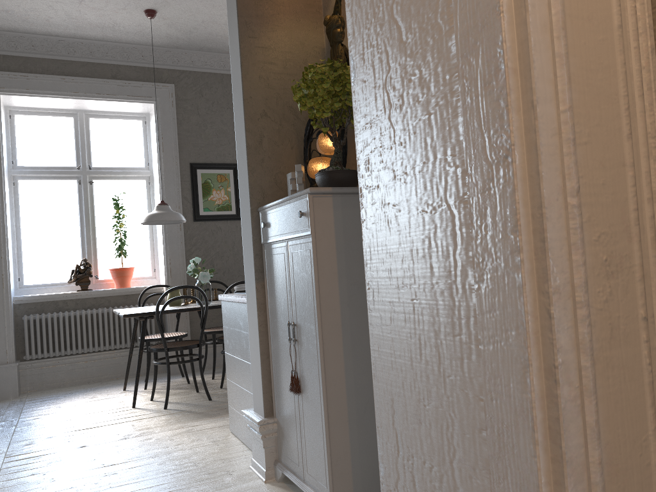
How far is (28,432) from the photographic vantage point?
3.86 m

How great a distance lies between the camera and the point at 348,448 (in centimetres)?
217

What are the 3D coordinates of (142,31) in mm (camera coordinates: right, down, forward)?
(-1974, -2015, 5335)

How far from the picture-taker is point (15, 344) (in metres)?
5.23

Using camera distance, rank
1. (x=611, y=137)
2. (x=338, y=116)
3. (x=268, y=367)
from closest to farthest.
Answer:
(x=611, y=137) → (x=338, y=116) → (x=268, y=367)

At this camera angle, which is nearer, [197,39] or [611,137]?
[611,137]

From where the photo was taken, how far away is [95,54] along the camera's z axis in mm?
5576

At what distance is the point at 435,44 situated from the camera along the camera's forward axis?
737mm

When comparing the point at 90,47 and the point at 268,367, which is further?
the point at 90,47

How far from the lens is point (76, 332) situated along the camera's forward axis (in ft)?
18.3

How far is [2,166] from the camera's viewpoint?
5.18 metres

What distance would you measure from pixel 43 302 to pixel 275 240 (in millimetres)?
3970

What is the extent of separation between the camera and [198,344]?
4455mm

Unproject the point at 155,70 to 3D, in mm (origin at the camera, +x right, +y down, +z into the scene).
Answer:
(-2024, -1811, 5845)

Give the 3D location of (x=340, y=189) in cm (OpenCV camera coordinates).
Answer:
(-5, -22, 220)

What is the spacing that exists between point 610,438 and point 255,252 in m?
2.23

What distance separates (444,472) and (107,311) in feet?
18.1

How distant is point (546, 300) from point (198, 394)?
4499mm

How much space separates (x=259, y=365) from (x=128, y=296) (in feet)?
11.8

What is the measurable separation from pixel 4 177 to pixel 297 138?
12.2 ft

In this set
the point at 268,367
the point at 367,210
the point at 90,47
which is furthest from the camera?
the point at 90,47

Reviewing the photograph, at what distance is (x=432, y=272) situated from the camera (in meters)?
0.77

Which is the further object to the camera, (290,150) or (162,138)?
(162,138)
